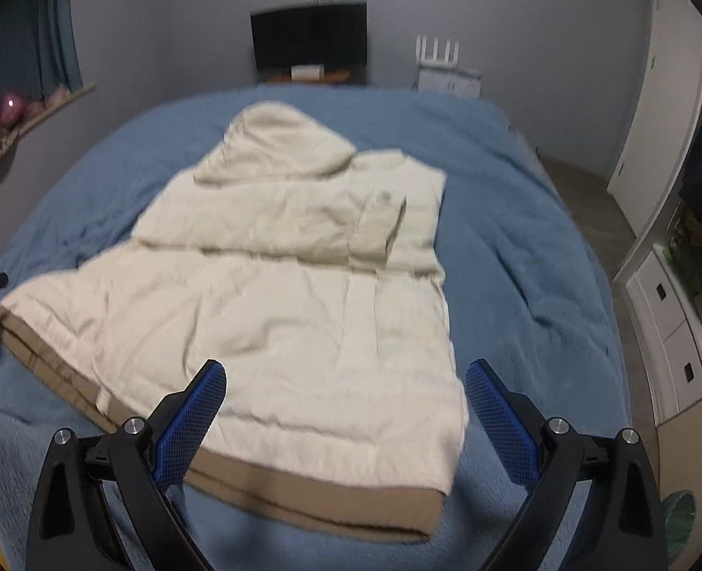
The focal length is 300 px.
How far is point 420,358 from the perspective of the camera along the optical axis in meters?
0.27

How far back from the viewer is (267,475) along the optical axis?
0.15 m

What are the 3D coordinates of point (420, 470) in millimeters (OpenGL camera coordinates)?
(36, -95, -129)

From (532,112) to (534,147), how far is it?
0.909ft

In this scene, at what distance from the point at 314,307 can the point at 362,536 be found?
0.22m

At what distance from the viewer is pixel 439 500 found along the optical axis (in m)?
0.11

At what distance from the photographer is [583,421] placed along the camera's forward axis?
0.784 feet

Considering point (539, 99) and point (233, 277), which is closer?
point (233, 277)

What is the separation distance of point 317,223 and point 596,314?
1.417 feet

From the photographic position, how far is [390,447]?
149 millimetres

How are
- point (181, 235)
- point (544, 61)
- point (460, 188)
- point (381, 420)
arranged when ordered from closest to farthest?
point (381, 420) < point (181, 235) < point (460, 188) < point (544, 61)

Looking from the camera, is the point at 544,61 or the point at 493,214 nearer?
the point at 493,214

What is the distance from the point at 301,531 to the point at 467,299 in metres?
0.33

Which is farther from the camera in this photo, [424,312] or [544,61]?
[544,61]

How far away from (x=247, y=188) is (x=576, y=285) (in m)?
0.54

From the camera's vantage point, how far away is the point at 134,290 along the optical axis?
0.874 ft

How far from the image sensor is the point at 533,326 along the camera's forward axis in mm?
342

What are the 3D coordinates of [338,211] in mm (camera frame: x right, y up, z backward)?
(-16, 100, -396)

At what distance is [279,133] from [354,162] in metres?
0.16

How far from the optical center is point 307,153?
0.50 m

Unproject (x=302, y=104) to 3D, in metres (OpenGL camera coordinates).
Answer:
(-0.159, 0.597, -0.843)

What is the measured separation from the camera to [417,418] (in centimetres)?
16.4

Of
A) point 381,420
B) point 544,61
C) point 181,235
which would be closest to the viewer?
point 381,420
